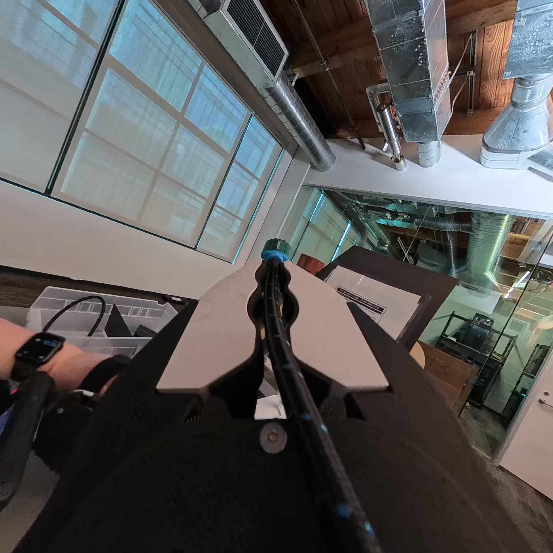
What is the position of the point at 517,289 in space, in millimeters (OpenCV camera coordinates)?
(4360, 232, 4194)

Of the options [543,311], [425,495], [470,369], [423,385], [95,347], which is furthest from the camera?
[543,311]

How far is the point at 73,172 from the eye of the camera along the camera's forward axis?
2191 millimetres

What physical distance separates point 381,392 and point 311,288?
0.049 m

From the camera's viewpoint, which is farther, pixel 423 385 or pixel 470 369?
pixel 470 369

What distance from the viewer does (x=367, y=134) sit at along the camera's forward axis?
10.651 feet

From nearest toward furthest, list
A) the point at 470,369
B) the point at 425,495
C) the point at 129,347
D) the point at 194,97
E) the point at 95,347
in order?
the point at 425,495, the point at 95,347, the point at 129,347, the point at 470,369, the point at 194,97

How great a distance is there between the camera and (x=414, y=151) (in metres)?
2.797

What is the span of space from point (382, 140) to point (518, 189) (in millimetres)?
1602

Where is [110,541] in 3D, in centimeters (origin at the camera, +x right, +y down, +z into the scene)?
(-2.7, 4.3, 3.8)

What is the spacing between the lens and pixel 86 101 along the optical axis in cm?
209.2

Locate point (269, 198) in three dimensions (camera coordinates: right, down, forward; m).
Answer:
(-0.121, -1.279, 3.824)

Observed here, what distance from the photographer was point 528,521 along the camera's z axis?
1.927 m

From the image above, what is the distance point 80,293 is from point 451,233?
507.5 cm

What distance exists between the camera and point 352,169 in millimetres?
3254

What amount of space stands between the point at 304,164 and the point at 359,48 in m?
1.613

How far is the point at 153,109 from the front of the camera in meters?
2.446

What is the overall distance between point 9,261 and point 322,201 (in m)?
4.635

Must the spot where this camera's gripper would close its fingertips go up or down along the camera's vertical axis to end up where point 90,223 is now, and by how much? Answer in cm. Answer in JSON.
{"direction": "up", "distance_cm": 53.6}

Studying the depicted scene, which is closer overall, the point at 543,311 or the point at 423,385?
the point at 423,385

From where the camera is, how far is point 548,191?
200.9 cm

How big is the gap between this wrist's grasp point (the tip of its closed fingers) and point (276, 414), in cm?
58.0

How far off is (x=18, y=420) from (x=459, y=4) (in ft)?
9.528

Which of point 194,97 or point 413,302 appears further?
point 194,97

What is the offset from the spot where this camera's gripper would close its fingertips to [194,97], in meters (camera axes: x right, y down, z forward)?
(-0.943, -2.050, 2.518)

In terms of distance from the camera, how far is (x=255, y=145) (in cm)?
341.6

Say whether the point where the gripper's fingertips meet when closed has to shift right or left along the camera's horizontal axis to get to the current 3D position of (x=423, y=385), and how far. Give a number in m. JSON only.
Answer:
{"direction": "right", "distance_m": 0.042}
